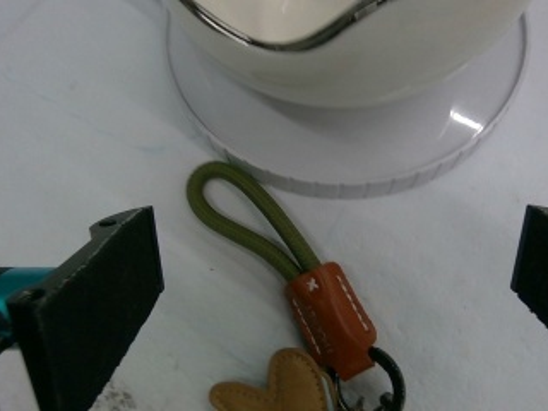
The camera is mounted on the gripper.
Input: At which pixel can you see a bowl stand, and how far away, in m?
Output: [411, 146], 0.15 m
